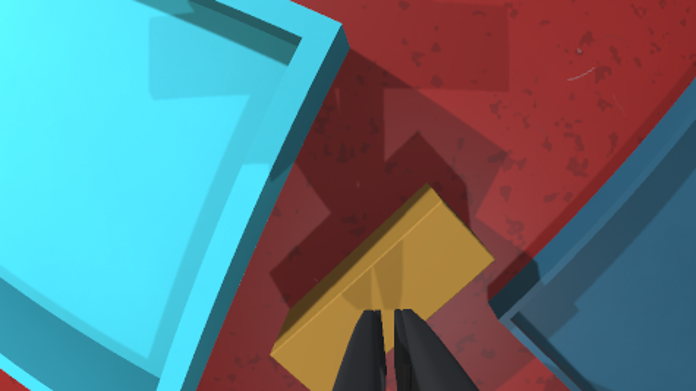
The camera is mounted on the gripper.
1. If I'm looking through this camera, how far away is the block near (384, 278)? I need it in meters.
0.136 m
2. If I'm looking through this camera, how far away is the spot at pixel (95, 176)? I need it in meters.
0.173 m
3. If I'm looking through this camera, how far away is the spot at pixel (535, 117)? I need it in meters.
0.163 m
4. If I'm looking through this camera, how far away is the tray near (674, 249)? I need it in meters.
0.165 m
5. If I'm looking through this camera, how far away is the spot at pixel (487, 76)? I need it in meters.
0.162 m
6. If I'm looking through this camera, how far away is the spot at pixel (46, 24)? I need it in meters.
0.163 m
